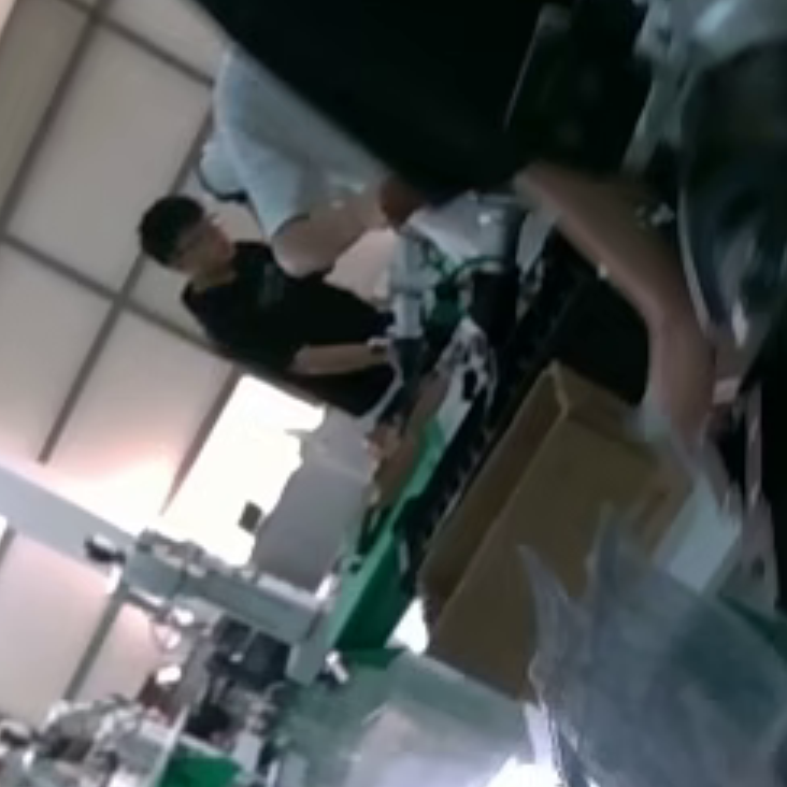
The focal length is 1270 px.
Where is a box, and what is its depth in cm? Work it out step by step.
Pixel: (572, 462)
Edges: (461, 670), (631, 411)
Apparent size = sqrt((631 - 461)^2 + (670 - 411)^2) = 310 px
True size: about 32.9 cm
Depth = focal length * true size / apparent size = 1270 * 32.9 / 310 = 134.8 cm
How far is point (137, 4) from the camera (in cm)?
682.6
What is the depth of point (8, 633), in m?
7.19
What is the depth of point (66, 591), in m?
7.18
